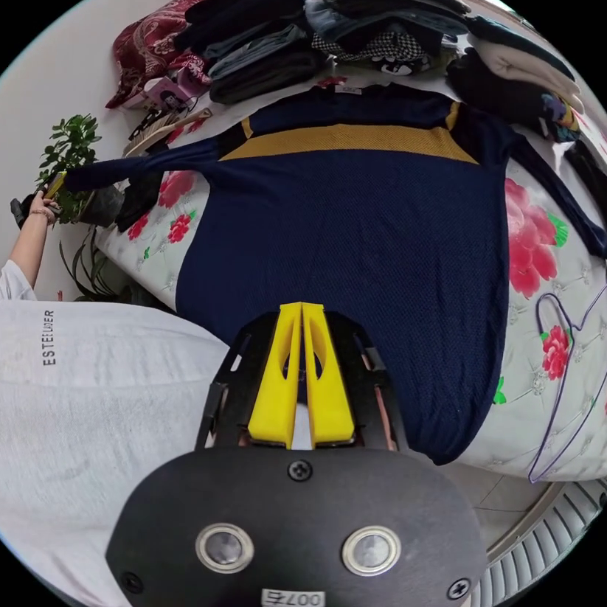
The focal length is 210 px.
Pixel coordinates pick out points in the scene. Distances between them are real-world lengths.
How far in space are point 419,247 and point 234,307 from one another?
0.294 meters

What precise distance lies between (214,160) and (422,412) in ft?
2.109

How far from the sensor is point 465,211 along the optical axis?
0.240 m

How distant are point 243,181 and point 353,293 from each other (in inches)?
12.25

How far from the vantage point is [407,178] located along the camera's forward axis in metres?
0.274

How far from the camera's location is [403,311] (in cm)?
25.5

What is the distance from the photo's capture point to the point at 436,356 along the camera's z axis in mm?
231

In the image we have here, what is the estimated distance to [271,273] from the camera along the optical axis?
0.318m

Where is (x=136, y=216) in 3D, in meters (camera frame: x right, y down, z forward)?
(-0.541, -0.293, 0.511)

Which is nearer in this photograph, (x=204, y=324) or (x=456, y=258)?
(x=456, y=258)

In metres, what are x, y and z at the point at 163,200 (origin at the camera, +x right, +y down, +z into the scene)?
(-0.404, -0.307, 0.479)

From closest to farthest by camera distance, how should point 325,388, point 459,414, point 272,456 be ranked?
1. point 272,456
2. point 325,388
3. point 459,414

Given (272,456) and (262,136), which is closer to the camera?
(272,456)

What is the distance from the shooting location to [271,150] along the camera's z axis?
36.3cm

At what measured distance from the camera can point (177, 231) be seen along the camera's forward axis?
421 mm

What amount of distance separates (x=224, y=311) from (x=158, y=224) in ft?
1.219

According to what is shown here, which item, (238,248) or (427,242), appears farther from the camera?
(238,248)

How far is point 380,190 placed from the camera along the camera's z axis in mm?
285

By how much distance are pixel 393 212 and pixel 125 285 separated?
1376 mm

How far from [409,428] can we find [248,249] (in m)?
0.365

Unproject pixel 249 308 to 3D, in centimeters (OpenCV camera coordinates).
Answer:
(-8.5, 0.8, 32.0)

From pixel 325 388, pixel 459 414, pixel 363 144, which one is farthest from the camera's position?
pixel 363 144

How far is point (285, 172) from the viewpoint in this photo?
34.1 cm
